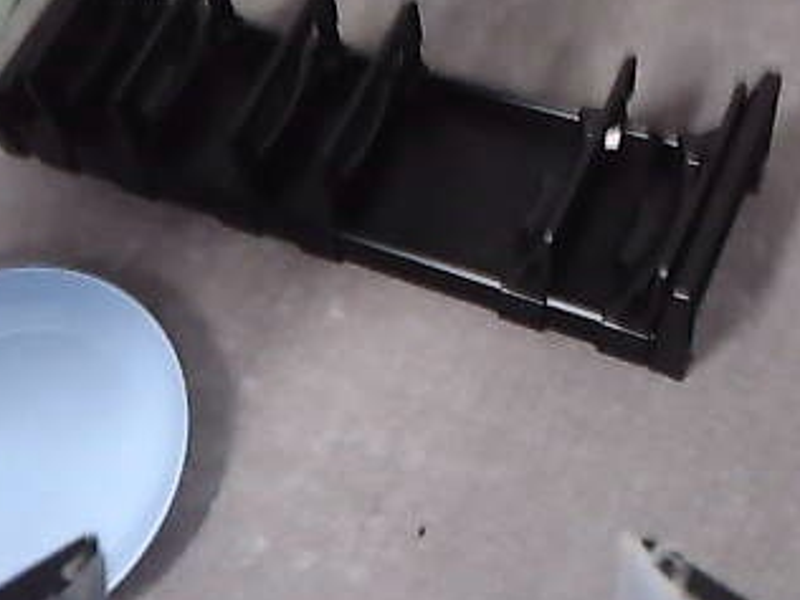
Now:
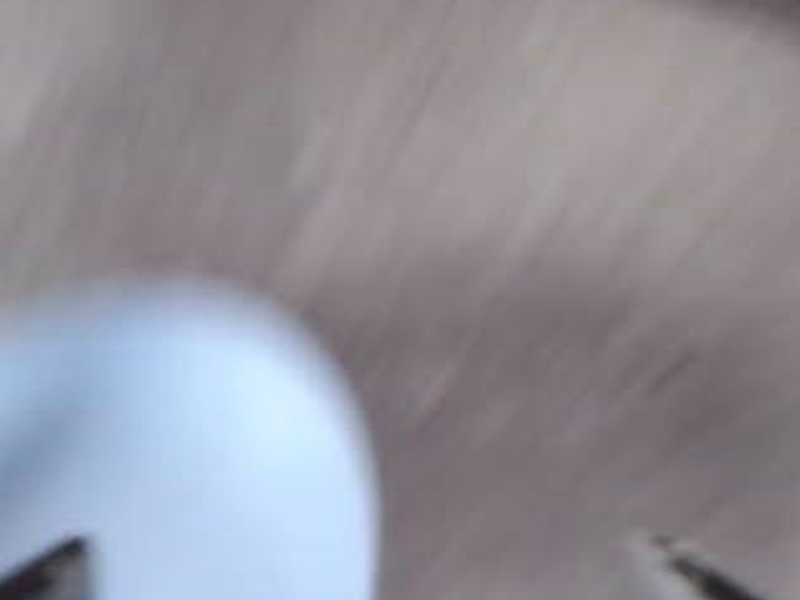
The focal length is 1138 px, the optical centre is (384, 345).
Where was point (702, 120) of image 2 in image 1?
[440, 375]
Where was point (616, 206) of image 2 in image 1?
[384, 429]
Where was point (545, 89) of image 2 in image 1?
[340, 352]
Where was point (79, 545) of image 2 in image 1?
on the gripper
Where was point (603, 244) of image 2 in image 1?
[375, 453]
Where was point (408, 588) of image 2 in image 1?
out of view
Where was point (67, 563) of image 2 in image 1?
on the gripper
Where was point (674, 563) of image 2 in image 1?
on the gripper
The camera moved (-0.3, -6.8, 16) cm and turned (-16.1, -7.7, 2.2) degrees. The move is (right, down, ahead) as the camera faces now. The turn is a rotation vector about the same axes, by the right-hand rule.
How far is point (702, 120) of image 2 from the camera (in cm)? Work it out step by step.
In image 1: (440, 375)
Lens distortion: small
Without the rotation = (440, 375) rotated by (16.1, 7.7, -2.2) degrees = (596, 41)
Shift in x = 596 − 702 = -106 px
Pixels from centre = 596 − 384 = 212 px
Depth = (focal length × move right − pixels from centre × move ahead) / shift = (1138 × (-0.3) − 212 × 16) / (-106) = (-341.4 − 3392) / (-106) = -3733.4 / (-106) = 35.2 cm
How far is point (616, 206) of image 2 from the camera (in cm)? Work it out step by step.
In image 1: (384, 429)
Lens distortion: small
Without the rotation = (384, 429) rotated by (16.1, 7.7, -2.2) degrees = (537, 101)
Shift in y = 101 − 206 = -105 px
Pixels from centre = 101 − 345 = -244 px
Depth = (focal length × move down − pixels from centre × move ahead) / shift = (1138 × (-6.8) − (-244) × 16) / (-105) = (-7738.4 − (-3904)) / (-105) = -3834.4 / (-105) = 36.5 cm
